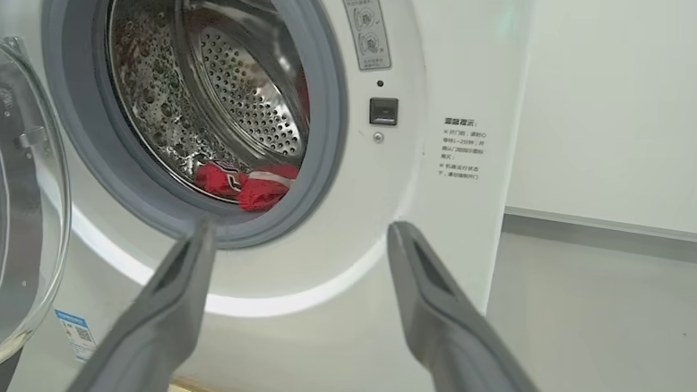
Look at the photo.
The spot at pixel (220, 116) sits 77.5 cm from the camera.
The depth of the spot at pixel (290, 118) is 75.5 cm.
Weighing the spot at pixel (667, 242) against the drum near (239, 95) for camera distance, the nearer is the drum near (239, 95).
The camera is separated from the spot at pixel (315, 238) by 41.3 cm.
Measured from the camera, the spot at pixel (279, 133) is 77.7 cm away.
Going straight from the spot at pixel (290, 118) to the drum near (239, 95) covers 10.4 cm.
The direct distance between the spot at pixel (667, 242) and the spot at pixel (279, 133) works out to 85.4 cm.
